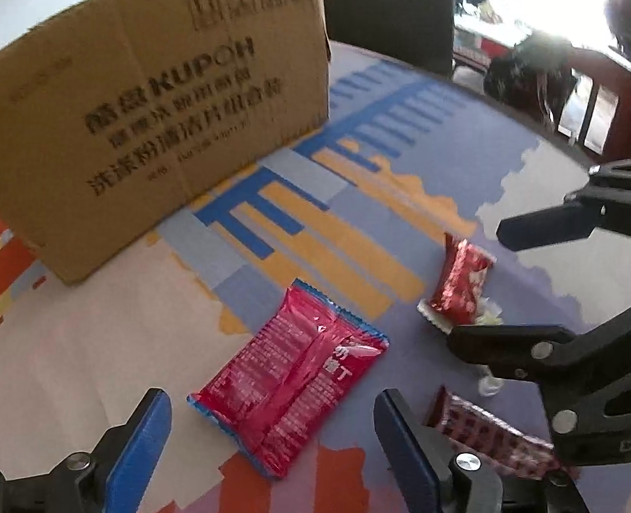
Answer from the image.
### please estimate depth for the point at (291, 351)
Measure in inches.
5.6

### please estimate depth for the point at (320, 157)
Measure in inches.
9.4

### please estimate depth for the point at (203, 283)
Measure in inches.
7.2

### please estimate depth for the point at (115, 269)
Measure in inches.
7.6

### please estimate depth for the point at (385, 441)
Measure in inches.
3.9

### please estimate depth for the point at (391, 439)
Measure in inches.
3.7

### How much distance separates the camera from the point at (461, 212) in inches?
8.1

